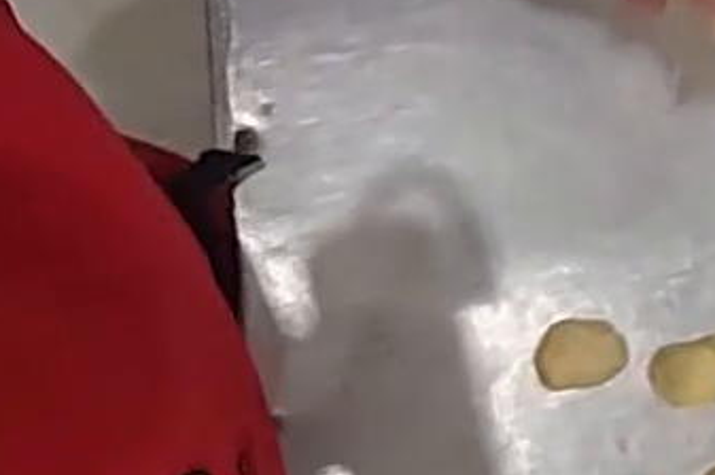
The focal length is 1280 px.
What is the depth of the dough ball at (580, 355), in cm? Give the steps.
Opposite edges: (533, 356), (627, 356)
Actual size ≈ 3.8 cm
Size in pixels = 627 − 533 = 94 px
Distance = focal length × actual size / size in pixels = 1280 × 3.8 / 94 = 51.7 cm
